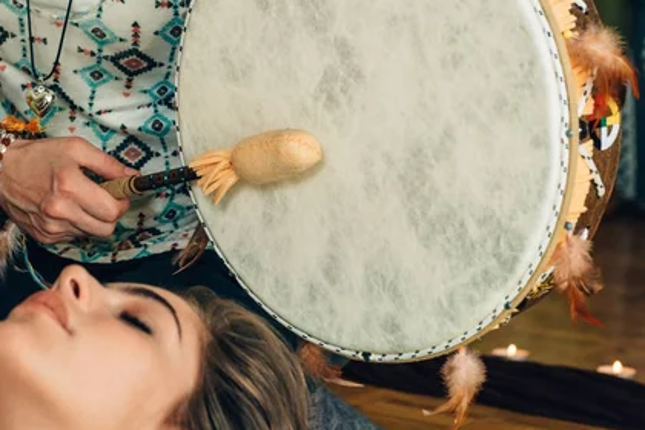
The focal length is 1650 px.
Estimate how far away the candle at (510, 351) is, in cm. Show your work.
Edge pixels: (492, 349), (528, 357)
True size ≈ 6.3 cm
Size in pixels = √((528 - 492)² + (357 - 349)²) = 37 px
Depth = focal length × true size / size in pixels = 1650 × 6.3 / 37 = 280.9 cm
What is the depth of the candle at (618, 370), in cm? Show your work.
Edge pixels: (598, 365), (635, 374)
True size ≈ 6.5 cm
Size in pixels = √((635 - 598)² + (374 - 365)²) = 38 px
Depth = focal length × true size / size in pixels = 1650 × 6.5 / 38 = 282.2 cm
